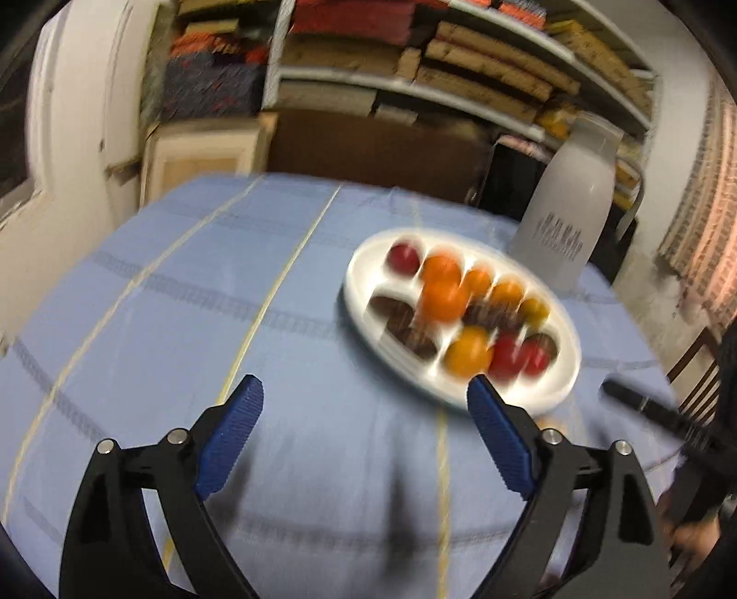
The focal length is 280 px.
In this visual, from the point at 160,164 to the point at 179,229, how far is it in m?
1.02

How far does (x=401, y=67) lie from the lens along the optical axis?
0.79 m

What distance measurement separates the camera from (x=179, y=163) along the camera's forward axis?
92.3 centimetres

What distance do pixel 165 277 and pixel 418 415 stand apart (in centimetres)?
28.2

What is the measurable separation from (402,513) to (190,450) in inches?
5.22

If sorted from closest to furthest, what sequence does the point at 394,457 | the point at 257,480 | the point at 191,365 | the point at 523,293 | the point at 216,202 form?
the point at 257,480
the point at 394,457
the point at 191,365
the point at 523,293
the point at 216,202

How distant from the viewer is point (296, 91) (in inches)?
35.09

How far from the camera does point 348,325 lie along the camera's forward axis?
9.91 inches

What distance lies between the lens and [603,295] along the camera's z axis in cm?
41.8

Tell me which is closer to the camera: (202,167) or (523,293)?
(523,293)

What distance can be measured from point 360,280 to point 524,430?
0.20 m

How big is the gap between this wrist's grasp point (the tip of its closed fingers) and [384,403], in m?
0.08

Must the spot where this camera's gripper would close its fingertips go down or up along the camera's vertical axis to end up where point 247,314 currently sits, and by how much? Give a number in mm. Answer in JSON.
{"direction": "up", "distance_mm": 25}

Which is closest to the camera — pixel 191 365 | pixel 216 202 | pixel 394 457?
pixel 394 457

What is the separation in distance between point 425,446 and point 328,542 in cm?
9.3

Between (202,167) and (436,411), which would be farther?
(202,167)

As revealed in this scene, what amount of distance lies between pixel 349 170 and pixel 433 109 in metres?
0.46

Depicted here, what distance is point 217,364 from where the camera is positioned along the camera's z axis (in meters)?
0.19

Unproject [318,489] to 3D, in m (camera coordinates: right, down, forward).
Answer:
(-0.028, 0.110, 0.141)

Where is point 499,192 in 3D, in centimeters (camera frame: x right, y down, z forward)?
(57.0, -47.1, 103.8)

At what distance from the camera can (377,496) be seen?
0.14 m

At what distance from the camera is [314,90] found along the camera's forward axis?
89.4 cm

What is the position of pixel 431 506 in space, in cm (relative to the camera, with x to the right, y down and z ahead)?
(4.2, 12.7, 14.1)

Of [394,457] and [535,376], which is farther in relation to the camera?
[535,376]

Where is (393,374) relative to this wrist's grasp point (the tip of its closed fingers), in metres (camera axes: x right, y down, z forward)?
(0.023, 0.021, 0.088)

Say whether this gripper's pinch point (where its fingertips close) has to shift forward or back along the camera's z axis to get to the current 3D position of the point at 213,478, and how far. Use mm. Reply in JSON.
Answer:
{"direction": "back", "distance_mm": 67}

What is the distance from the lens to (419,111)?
96.9 centimetres
